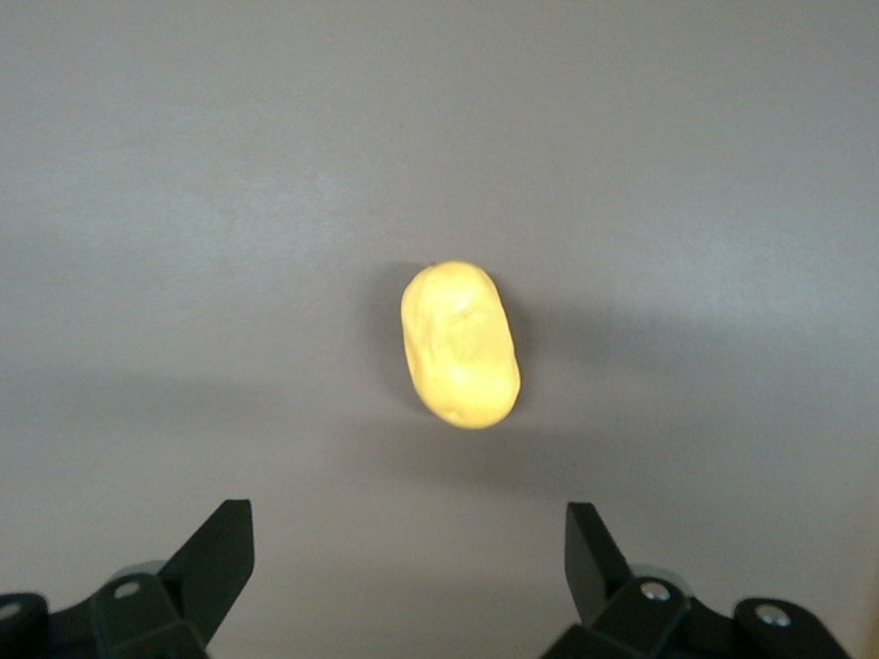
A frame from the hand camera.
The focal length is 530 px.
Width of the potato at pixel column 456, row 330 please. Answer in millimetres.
Maybe 54 millimetres.
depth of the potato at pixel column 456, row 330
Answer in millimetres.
That's 259 millimetres.
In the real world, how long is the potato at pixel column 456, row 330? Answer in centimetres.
I'd put the potato at pixel column 456, row 330 at 8.7 centimetres.
